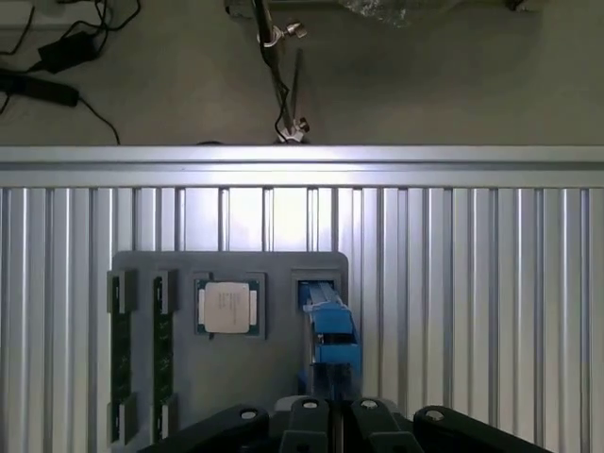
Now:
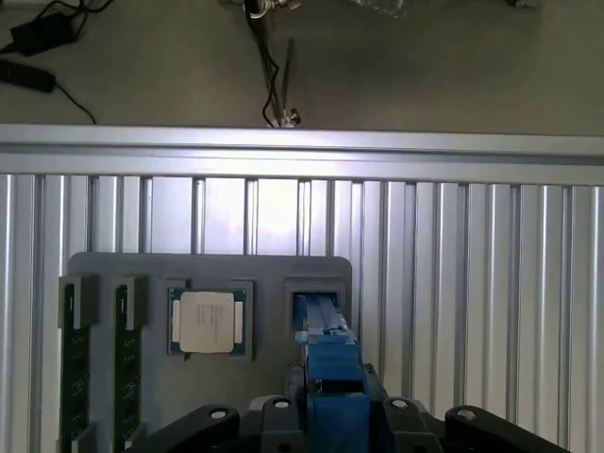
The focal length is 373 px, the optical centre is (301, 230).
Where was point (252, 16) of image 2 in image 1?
[265, 45]
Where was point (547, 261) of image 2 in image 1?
[523, 254]
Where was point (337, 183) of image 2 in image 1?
[340, 190]
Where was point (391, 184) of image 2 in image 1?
[386, 190]
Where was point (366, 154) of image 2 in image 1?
[365, 165]
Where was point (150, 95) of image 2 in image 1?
[167, 106]
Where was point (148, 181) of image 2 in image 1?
[181, 191]
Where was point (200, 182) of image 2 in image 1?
[225, 191]
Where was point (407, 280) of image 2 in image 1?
[401, 272]
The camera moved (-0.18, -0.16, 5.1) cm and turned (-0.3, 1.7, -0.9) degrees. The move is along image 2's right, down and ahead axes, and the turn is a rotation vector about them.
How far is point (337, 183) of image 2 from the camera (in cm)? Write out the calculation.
Match in image 1: (340, 190)
Lens distortion: small
Without the rotation = (340, 190) rotated by (0.3, -1.7, 0.9) degrees = (329, 189)
Shift in x = 329 - 337 = -8 px, too small to triangulate
Estimated depth: about 27.7 cm
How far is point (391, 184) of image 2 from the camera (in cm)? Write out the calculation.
Match in image 1: (386, 190)
Lens distortion: small
Without the rotation = (386, 190) rotated by (0.3, -1.7, 0.9) degrees = (375, 190)
Shift in x = 375 - 391 = -16 px
Pixels from centre = 375 - 301 = 74 px
Depth = (focal length * move right - pixels from centre * move ahead) / shift = (373 * (-0.18) - 74 * 5.1) / (-16) = (-67.14 - 377.4) / (-16) = -444.54 / (-16) = 27.8 cm
